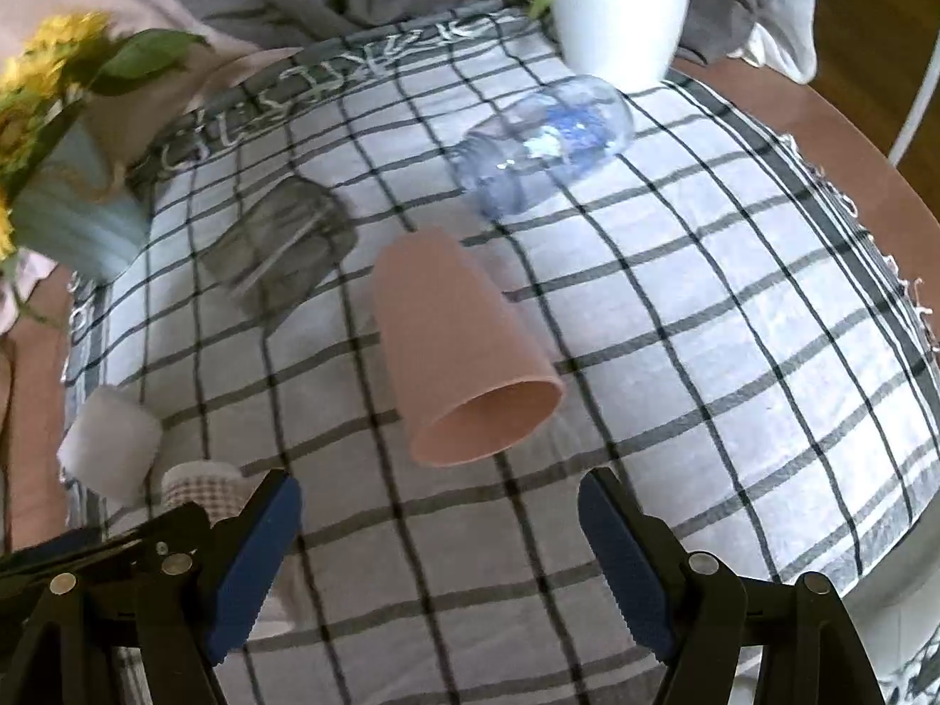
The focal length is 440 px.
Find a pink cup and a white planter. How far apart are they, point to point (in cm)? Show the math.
Pink cup: at (473, 384), depth ≈ 16.9 cm
White planter: at (619, 8), depth ≈ 25.4 cm
Gap in the image plane ≈ 32.9 cm
Depth gap = 25.4 - 16.9 = 8.5 cm
Distance = √(gap in the image plane² + depth gap²) = √(32.9² + 8.5²) = 34.0 cm
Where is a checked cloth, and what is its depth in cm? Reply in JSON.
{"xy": [738, 348], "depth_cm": 22.0}
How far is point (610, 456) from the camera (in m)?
0.214
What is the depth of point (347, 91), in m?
0.409
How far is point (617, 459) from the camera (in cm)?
21.3
